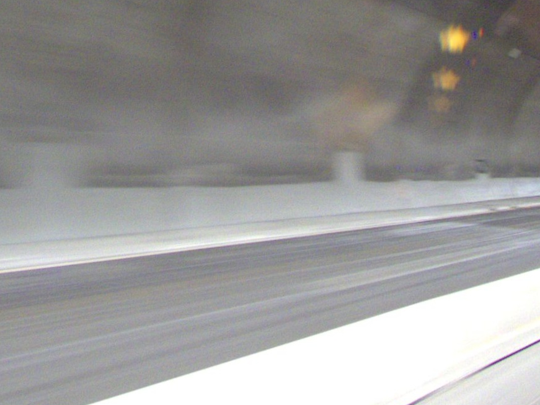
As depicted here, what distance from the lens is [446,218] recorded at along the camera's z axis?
59.4 feet

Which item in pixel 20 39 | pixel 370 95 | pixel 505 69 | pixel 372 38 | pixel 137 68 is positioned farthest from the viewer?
pixel 505 69

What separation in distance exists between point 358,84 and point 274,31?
4.45 m

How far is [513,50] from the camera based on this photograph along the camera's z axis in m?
23.4

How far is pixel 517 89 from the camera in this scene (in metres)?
26.2

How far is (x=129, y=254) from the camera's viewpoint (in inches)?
384

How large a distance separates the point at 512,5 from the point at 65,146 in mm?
15244

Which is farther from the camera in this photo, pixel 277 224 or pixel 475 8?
pixel 475 8

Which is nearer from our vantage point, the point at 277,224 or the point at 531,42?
the point at 277,224

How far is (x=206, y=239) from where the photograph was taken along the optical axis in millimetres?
11357

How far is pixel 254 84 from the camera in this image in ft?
47.3

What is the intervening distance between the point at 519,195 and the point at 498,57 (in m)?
6.90

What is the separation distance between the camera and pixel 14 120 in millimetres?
9701

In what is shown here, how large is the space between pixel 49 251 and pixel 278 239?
4.70 m

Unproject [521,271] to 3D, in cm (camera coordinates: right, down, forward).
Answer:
(339, 89, 958)

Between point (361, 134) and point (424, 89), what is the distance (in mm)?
3398

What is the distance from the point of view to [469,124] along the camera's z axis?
24.4 metres

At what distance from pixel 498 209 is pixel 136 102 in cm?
1400

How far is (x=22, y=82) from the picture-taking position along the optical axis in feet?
31.8

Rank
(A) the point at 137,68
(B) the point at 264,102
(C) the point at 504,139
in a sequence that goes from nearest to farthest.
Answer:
(A) the point at 137,68 < (B) the point at 264,102 < (C) the point at 504,139

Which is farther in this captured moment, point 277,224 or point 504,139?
point 504,139

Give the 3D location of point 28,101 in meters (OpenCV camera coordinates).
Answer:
(-4.08, -1.64, 9.86)

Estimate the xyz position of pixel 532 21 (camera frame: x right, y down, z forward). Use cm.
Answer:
(852, -584, 2241)
